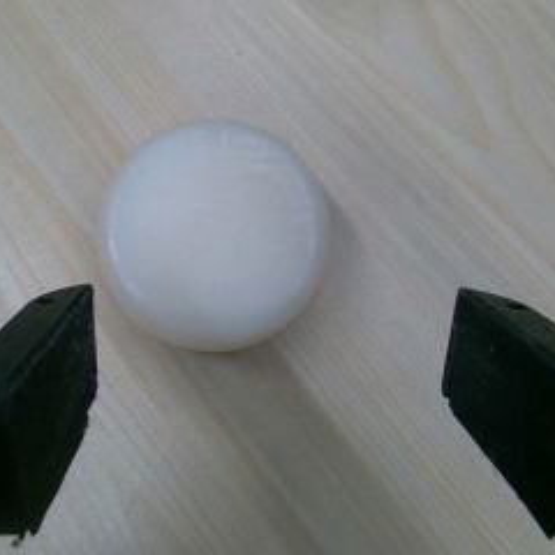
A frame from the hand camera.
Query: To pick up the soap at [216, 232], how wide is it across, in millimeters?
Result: 61 millimeters or so.
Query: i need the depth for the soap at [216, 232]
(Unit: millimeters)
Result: 136 millimeters from the camera.
